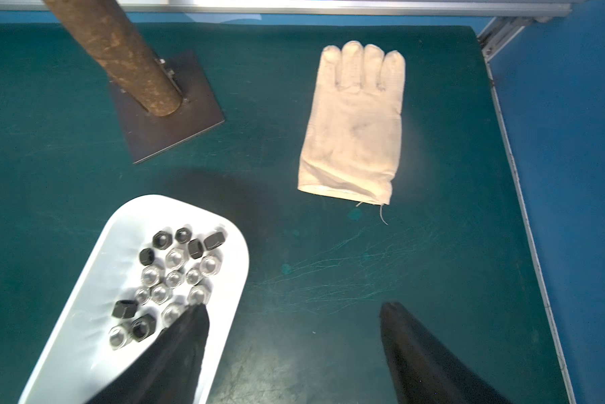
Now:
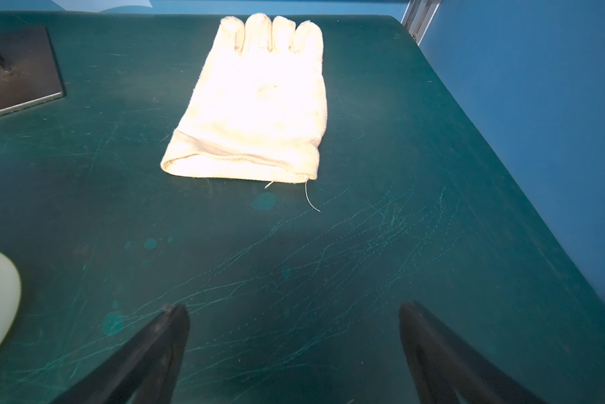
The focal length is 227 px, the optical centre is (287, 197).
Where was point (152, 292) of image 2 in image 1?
[302, 258]
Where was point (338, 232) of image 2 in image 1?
[396, 238]
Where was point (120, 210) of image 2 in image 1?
[278, 211]
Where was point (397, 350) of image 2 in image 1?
[417, 302]
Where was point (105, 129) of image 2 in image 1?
[257, 152]
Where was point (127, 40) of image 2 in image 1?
[253, 64]
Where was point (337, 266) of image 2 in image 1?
[393, 257]
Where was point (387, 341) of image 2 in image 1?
[413, 297]
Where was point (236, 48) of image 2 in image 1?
[336, 83]
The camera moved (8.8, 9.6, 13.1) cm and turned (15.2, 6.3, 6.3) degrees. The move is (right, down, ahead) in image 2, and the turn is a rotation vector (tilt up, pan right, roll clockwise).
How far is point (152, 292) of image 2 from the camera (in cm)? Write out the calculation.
Same point in image 1: (302, 258)
Lens distortion: small
With the camera's turn undone = (302, 258) rotated by (-15.2, -6.3, -6.3) degrees = (288, 328)
Disparity in x = 288 - 152 = 136 px
Pixels from centre = 288 - 287 = 1 px
Depth = (focal length × move right - pixels from centre × move ahead) / disparity = (227 × 8.8 - 1 × 13.1) / 136 = (1997.6 - 13.1) / 136 = 1984.5 / 136 = 14.6 cm
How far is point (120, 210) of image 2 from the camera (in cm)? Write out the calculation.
Same point in image 1: (278, 211)
Lens distortion: small
With the camera's turn undone = (278, 211) rotated by (-15.2, -6.3, -6.3) degrees = (257, 277)
Disparity in x = 257 - 120 = 137 px
Pixels from centre = 257 - 287 = -30 px
Depth = (focal length × move right - pixels from centre × move ahead) / disparity = (227 × 8.8 - (-30) × 13.1) / 137 = (1997.6 - (-393)) / 137 = 2390.6 / 137 = 17.4 cm
